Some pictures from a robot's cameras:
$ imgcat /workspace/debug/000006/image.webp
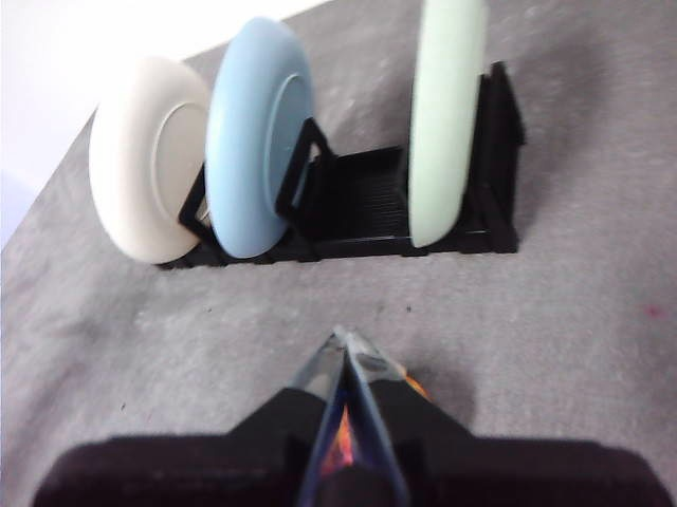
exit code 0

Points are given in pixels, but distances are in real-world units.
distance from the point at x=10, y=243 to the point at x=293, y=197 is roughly 0.67 m
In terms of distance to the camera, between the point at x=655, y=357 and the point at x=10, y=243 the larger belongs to the point at x=10, y=243.
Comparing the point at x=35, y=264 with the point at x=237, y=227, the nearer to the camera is the point at x=237, y=227.
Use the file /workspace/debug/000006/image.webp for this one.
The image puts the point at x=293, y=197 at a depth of 0.41 m.
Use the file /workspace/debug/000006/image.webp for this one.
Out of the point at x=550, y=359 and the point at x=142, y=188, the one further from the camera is the point at x=142, y=188.
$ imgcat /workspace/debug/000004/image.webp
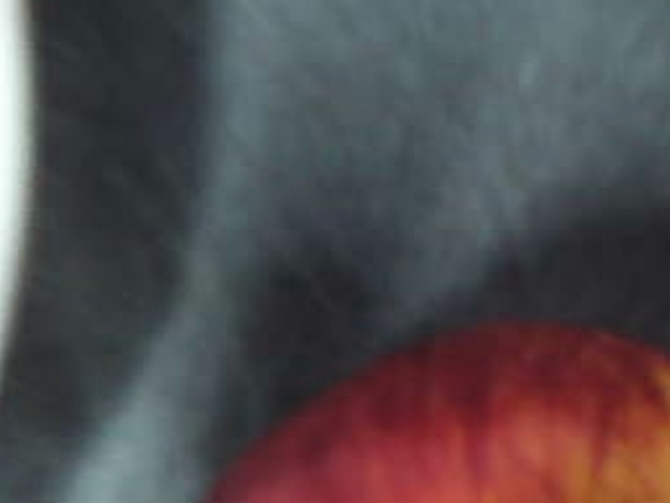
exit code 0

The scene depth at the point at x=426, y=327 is 0.15 m.
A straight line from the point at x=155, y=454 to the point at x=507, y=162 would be 0.06 m long.
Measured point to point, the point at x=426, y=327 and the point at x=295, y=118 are 0.03 m apart.
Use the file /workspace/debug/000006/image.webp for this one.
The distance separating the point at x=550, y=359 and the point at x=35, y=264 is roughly 0.74 m.
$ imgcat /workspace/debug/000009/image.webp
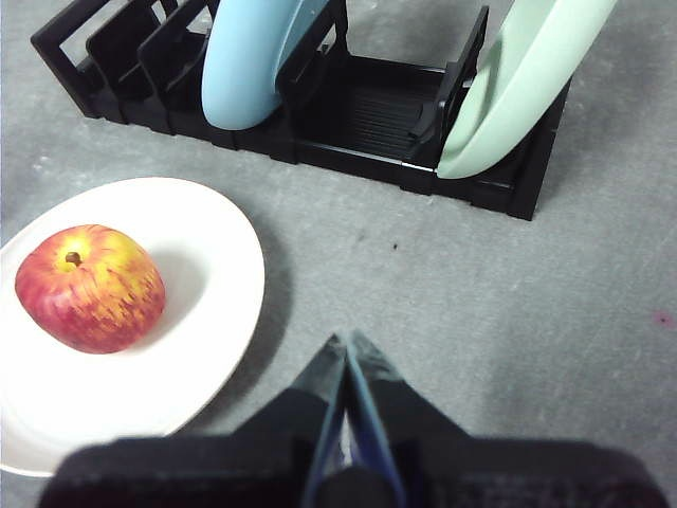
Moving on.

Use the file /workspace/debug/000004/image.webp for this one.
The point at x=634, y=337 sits 0.14 m from the camera.
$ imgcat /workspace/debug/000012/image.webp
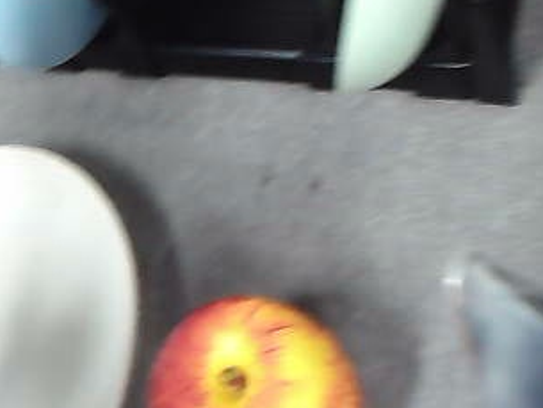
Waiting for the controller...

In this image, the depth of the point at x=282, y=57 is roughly 0.37 m.
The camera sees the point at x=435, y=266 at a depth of 0.33 m.
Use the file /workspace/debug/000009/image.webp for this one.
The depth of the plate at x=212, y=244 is 0.33 m.
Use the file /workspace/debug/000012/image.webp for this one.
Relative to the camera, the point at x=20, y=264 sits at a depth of 0.41 m.
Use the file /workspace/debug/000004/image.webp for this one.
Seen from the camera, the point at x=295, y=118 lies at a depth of 0.15 m.
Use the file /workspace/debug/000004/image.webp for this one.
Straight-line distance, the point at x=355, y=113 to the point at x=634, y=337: 0.04 m.
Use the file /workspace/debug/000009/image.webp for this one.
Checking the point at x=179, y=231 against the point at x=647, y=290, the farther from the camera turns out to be the point at x=179, y=231.
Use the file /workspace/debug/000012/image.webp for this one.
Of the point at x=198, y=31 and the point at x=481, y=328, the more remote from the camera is the point at x=198, y=31.
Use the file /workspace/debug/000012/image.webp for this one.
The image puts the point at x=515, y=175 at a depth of 0.33 m.
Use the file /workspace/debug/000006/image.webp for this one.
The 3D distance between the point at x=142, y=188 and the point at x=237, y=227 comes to 0.11 m.
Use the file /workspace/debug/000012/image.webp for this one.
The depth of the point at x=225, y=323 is 0.29 m.
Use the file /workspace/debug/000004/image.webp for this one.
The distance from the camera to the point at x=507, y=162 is 0.15 m.
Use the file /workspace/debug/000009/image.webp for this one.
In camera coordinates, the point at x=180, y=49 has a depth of 0.43 m.
